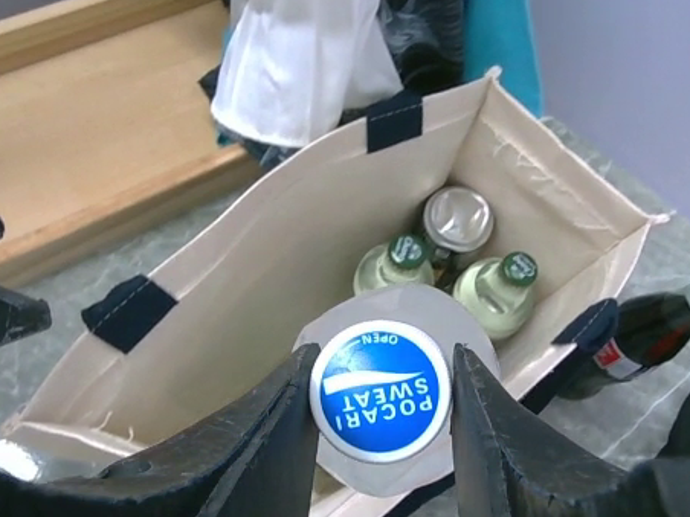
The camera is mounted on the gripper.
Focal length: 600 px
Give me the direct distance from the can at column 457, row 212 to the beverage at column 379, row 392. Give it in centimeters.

35.6 cm

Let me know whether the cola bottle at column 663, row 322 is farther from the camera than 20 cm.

yes

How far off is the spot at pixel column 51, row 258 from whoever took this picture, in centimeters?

56.0 cm

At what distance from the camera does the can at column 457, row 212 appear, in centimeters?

46.0 cm

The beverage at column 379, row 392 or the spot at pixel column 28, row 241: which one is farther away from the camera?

the spot at pixel column 28, row 241

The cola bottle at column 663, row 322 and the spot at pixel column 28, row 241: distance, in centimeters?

50.9 cm

